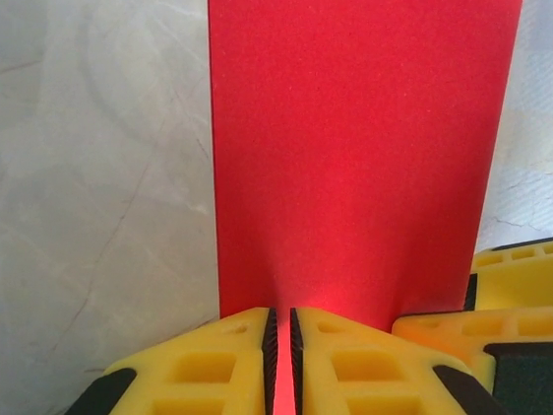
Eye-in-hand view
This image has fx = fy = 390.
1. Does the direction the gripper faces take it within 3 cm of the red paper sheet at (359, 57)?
No
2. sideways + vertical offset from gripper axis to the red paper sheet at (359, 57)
Right by 1.8 cm, up by 5.9 cm
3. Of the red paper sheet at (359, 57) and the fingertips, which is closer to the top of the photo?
The red paper sheet at (359, 57)
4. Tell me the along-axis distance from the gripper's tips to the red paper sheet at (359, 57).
Approx. 2.3 cm
